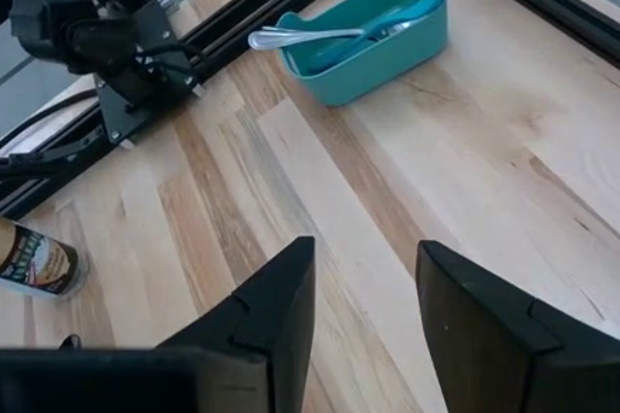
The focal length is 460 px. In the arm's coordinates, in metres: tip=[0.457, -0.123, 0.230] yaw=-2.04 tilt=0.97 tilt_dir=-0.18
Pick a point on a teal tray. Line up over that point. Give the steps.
Teal tray: pixel (365, 27)
Going straight down, the gripper lands at: (482, 388)
Gap right in the image ≈ -0.056 m
Gap up in the image ≈ 0.341 m
Image right, in the arm's axes = (cos(yaw), sin(yaw)) = (cos(-2.04), sin(-2.04)) = (-0.452, -0.892)
Image up, in the arm's axes = (-sin(yaw), cos(yaw)) = (0.892, -0.452)
Move = gap right * image right + gap up * image up = -0.056 * (-0.452, -0.892) + 0.341 * (0.892, -0.452) = (0.329, -0.104) m
Target = tip + move = (0.457, -0.123) + (0.329, -0.104) = (0.786, -0.227) m
Distance to move = sqrt(0.329^2 + (-0.104)^2) = 0.345 m
Lined up before moving (within 0.02 m)? 0.345 >= 0.02, so no
